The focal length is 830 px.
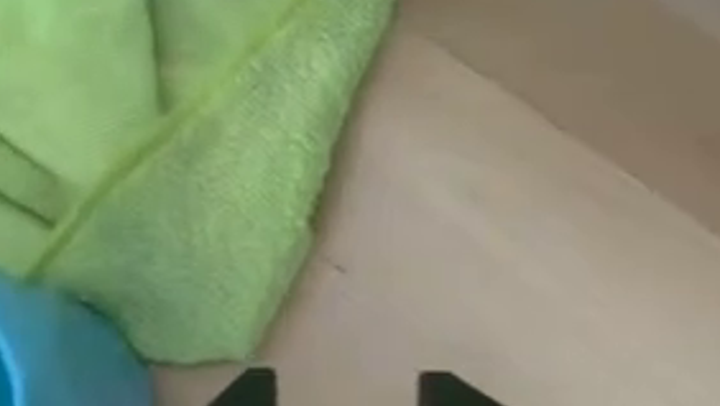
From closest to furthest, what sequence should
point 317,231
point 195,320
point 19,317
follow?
point 19,317, point 195,320, point 317,231

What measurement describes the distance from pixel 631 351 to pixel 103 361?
0.478 feet

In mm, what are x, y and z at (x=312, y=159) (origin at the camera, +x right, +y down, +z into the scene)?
(-14, -12, 238)

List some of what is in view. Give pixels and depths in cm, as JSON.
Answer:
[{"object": "green cloth", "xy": [162, 88], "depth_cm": 25.2}]

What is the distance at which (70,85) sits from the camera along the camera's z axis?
0.244m

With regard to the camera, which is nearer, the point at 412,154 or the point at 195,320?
the point at 195,320

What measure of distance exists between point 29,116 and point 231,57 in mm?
64

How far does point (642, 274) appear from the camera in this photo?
0.242 metres

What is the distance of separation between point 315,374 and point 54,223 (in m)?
0.093

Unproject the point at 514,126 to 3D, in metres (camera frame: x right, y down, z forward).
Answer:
(0.045, -0.022, 0.256)

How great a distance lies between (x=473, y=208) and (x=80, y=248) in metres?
0.117

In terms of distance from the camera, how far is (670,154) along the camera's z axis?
0.816ft

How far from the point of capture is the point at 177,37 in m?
0.258

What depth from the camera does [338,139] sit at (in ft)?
0.854

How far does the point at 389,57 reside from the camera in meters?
0.265

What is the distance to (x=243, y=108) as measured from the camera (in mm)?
243

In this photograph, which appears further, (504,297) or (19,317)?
(504,297)

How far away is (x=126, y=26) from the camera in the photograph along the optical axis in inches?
9.88
